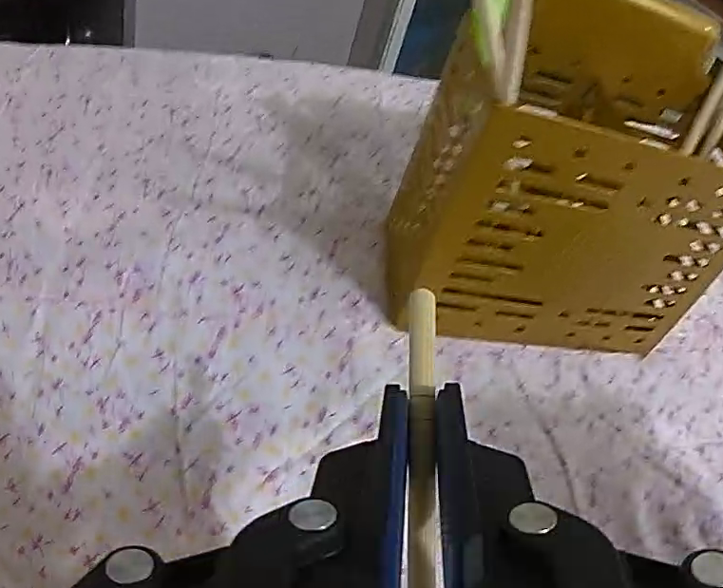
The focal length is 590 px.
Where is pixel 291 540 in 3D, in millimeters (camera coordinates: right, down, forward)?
(-10, 33, 75)

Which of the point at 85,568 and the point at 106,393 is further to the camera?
the point at 106,393

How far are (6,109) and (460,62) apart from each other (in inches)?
10.91

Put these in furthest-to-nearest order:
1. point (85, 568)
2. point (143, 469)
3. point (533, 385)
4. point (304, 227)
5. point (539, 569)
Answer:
1. point (304, 227)
2. point (533, 385)
3. point (143, 469)
4. point (85, 568)
5. point (539, 569)

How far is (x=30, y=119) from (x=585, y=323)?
33.9 centimetres

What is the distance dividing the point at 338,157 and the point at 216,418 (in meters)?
0.178

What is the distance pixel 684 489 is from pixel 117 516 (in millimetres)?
260

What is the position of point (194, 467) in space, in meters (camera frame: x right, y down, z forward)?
(-0.065, 0.067, 0.213)

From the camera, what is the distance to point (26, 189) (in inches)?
10.73

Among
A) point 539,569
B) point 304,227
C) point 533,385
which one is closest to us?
point 539,569

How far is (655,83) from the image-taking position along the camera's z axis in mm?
255

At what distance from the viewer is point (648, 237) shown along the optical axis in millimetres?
234

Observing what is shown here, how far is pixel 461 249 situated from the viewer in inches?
9.42

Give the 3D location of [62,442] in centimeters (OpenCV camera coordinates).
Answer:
(-11.8, 5.9, 20.3)

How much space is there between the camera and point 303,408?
0.242m

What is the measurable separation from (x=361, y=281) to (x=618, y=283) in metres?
0.125

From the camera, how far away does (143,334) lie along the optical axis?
0.242m

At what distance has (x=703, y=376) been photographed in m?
0.306

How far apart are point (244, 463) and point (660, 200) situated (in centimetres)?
19.8

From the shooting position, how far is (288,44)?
44.43 inches

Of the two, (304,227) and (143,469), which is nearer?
(143,469)

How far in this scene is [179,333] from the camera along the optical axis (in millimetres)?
247

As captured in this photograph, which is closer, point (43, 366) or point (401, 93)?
point (43, 366)
